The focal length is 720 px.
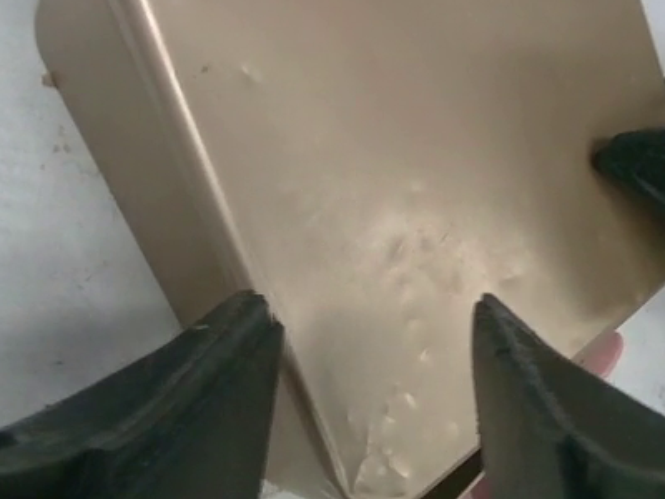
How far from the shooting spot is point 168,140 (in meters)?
0.16

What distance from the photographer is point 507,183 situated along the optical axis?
0.21 m

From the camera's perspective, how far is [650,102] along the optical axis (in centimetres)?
25.6

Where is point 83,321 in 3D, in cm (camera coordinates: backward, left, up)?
(-21.1, 7.0, -2.0)

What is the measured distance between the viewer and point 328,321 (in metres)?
0.17

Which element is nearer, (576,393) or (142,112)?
(576,393)

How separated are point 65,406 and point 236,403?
3.1 centimetres

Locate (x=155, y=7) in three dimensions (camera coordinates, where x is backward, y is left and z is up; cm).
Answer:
(-15.1, 3.7, 5.0)

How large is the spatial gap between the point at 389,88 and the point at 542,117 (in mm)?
61

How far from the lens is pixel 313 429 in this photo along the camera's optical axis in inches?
6.71

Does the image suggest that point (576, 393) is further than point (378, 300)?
No

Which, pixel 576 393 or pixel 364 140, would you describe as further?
pixel 364 140

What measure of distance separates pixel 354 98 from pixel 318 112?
12 millimetres

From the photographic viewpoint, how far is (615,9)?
0.803ft

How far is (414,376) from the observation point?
0.608 feet

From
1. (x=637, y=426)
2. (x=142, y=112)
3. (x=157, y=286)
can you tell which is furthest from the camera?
(x=157, y=286)

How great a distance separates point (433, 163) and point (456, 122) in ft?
0.05

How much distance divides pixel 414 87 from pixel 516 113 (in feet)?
0.13

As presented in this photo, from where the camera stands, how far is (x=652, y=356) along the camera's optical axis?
1.295 feet

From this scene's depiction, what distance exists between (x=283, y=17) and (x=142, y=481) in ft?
0.40

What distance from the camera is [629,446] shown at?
0.227 feet

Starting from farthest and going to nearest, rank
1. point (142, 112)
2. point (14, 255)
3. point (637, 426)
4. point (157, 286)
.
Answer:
1. point (157, 286)
2. point (14, 255)
3. point (142, 112)
4. point (637, 426)

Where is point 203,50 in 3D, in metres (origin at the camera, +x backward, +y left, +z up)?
(-0.157, 0.028, 0.043)
